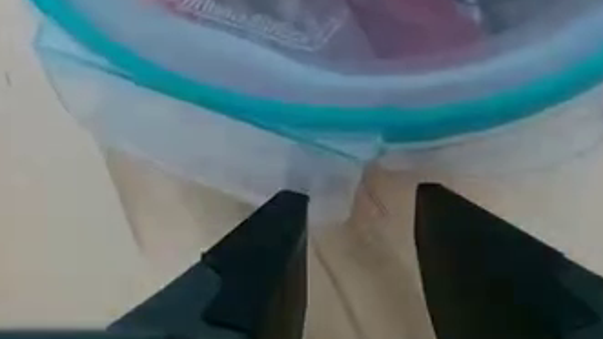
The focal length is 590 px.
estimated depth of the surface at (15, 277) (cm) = 19
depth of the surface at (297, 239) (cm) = 9
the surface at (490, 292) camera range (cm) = 7
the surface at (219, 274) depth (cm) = 7
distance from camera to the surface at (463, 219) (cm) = 9
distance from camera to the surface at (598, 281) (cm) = 7
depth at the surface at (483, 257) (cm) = 8
